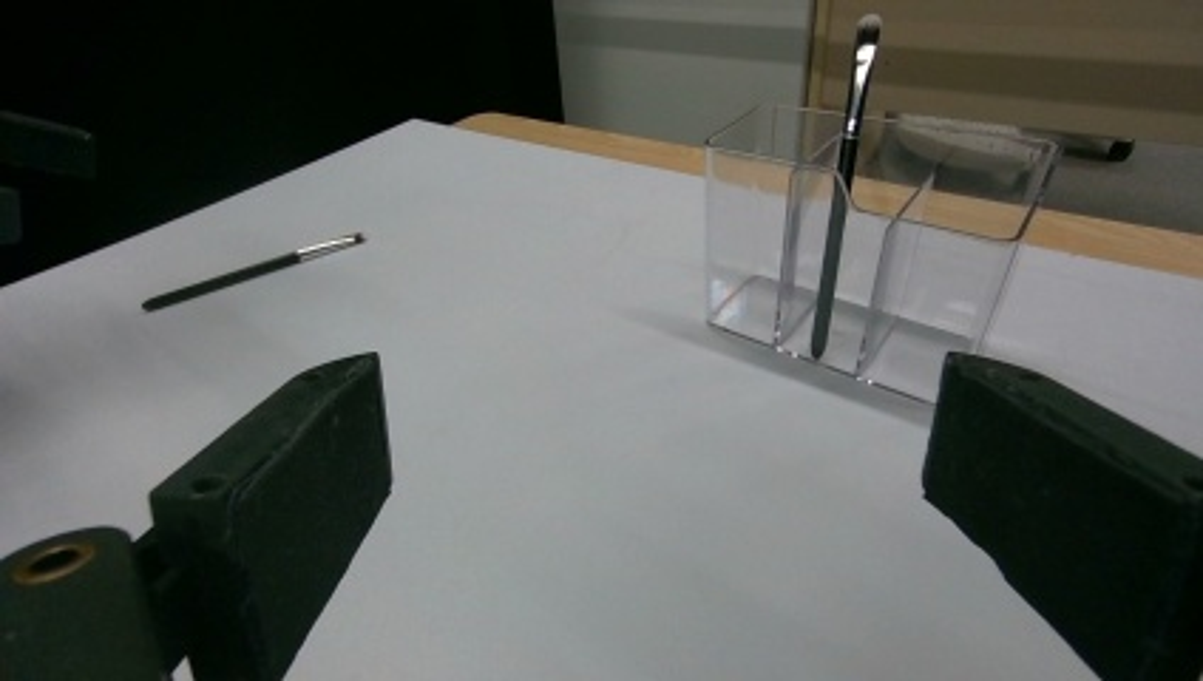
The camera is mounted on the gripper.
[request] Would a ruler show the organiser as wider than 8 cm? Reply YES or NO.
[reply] YES
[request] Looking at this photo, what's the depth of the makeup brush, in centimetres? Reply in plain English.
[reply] The makeup brush sits 27.6 cm from the camera.
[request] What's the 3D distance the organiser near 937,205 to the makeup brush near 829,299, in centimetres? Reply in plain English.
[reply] In the real scene, the organiser near 937,205 and the makeup brush near 829,299 are separated by 6.7 cm, point to point.
